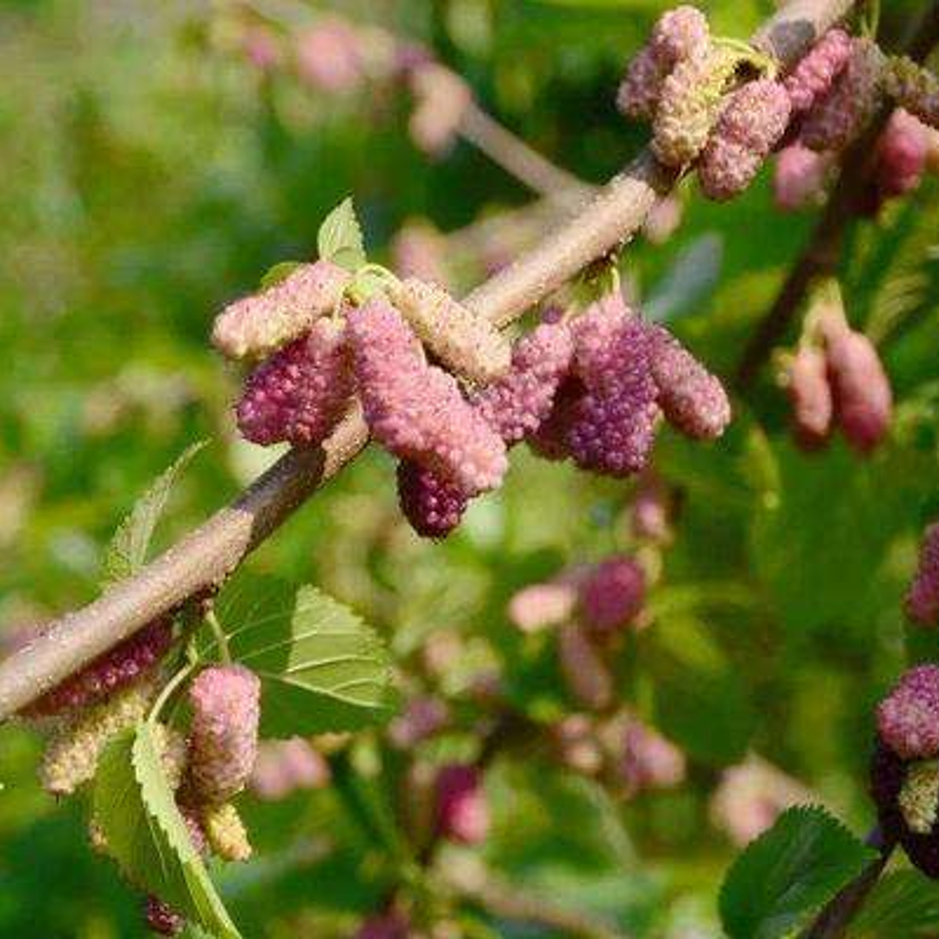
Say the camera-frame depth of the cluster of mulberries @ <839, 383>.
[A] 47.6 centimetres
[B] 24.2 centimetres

[A]

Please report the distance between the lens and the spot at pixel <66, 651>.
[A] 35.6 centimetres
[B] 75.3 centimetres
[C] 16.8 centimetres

[A]

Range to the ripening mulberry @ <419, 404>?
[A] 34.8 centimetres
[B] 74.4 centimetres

[A]

